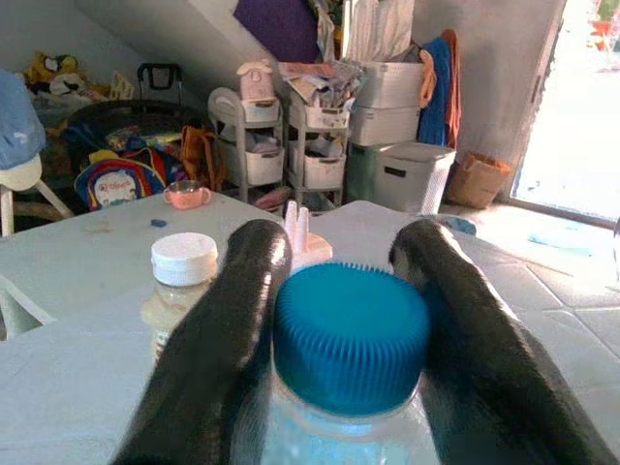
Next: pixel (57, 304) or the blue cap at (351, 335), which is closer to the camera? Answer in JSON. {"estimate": "blue cap at (351, 335)"}
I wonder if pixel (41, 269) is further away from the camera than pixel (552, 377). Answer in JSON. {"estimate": true}
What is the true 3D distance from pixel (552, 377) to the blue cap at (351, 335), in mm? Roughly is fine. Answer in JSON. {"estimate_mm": 32}
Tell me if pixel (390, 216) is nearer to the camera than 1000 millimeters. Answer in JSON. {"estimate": true}
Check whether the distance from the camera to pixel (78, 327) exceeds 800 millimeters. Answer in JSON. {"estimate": false}
